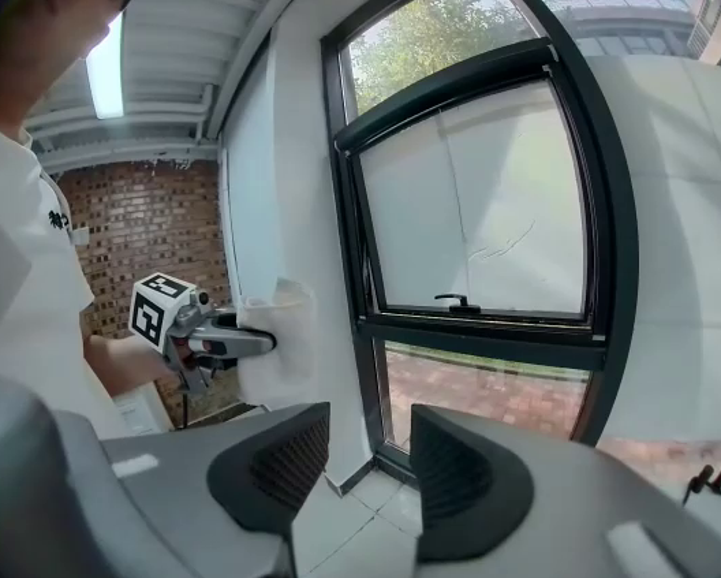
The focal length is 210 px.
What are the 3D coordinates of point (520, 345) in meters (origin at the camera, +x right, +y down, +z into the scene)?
(0.421, 0.142, 0.442)

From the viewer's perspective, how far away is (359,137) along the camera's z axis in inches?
27.58

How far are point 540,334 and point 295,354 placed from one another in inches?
21.97

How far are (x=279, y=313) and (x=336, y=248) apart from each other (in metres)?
0.64

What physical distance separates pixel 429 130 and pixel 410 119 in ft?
0.25

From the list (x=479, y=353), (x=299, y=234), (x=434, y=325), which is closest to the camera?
(x=479, y=353)

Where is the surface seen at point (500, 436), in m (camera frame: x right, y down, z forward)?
(0.048, 0.050, 0.051)

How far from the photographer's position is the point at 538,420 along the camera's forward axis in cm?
96.5

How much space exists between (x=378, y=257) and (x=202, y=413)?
182.7 centimetres

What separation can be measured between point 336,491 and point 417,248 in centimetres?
122.8

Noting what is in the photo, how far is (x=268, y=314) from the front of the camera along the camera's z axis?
22.9 centimetres

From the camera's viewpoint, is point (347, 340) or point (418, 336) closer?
point (418, 336)

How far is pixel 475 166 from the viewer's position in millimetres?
538

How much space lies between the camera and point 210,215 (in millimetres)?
1474

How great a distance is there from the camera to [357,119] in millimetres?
681

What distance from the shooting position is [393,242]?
819 mm

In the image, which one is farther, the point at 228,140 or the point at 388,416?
the point at 228,140

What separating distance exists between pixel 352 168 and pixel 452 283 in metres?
0.61

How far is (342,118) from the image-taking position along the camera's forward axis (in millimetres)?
809

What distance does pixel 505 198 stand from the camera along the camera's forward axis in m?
0.51

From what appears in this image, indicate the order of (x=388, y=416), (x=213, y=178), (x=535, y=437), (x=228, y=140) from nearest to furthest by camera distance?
(x=535, y=437), (x=388, y=416), (x=228, y=140), (x=213, y=178)

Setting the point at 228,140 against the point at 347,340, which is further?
the point at 228,140

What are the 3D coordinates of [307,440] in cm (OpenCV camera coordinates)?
(-2.3, 6.4, 7.4)
